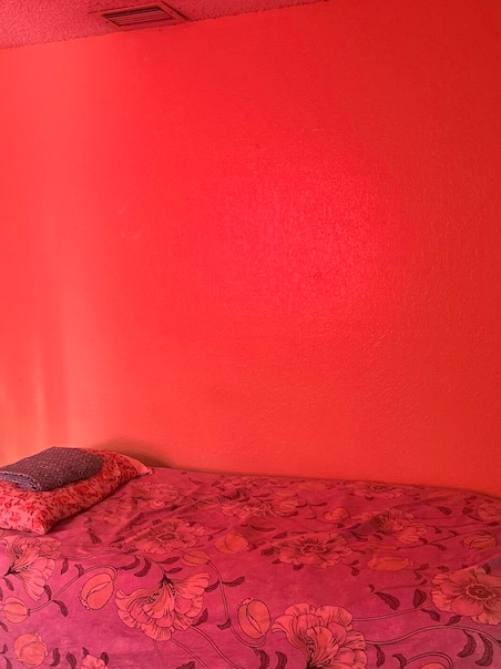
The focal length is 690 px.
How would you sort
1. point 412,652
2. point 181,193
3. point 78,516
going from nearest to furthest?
point 412,652, point 78,516, point 181,193

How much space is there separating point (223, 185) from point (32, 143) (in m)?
0.86

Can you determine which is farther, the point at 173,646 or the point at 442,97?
the point at 442,97

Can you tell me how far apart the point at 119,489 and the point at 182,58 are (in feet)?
5.30

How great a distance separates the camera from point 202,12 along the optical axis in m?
2.53

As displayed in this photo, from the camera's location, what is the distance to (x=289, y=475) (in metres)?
2.67

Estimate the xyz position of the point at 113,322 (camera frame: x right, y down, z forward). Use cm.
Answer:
(-56, -5, 284)

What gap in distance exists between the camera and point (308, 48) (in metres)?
2.49

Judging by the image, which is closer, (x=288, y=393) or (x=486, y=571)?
(x=486, y=571)

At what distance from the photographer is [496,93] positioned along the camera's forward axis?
7.59 feet

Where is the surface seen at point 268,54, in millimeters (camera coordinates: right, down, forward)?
(63, -986, 2534)

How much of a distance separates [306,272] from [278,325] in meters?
0.22

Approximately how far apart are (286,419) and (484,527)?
85 cm

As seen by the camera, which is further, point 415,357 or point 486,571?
point 415,357

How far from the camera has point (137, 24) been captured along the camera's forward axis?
2.62 m

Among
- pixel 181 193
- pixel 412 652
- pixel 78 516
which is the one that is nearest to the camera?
pixel 412 652

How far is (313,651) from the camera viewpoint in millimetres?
1646

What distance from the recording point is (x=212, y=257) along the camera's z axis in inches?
106

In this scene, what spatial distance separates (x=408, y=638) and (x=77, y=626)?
34.6 inches

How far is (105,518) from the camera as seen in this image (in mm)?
2229

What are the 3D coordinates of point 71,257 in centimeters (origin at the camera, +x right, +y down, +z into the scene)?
(-74, -31, 288)

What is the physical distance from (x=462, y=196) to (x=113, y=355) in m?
1.47

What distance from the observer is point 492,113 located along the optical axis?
2.32 meters
